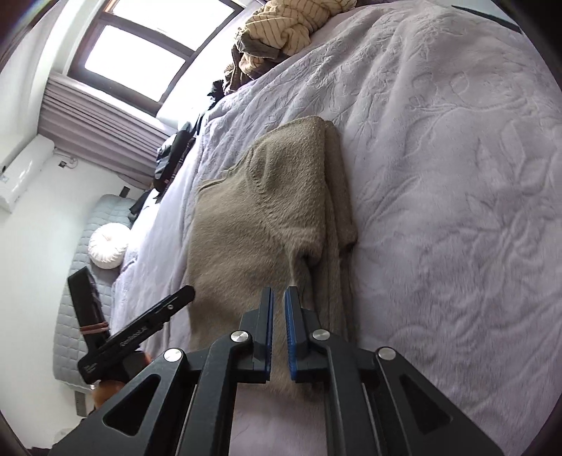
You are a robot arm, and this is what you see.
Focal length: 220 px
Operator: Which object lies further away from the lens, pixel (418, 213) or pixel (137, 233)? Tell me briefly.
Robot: Pixel (137, 233) is the farther one.
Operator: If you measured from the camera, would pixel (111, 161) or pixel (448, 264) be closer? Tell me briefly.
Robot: Closer: pixel (448, 264)
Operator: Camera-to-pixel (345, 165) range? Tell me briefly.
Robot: Its depth is about 7 inches.
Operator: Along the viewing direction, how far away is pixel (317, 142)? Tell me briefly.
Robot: I'd say 7 inches.
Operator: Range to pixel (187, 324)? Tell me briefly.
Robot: Looks like 12 inches.
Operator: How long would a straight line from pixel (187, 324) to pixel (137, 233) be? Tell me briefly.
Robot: approx 48 inches
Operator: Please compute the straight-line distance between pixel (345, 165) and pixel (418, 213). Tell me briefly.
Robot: ~3 inches
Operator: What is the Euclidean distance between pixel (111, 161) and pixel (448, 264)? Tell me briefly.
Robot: About 104 inches apart.
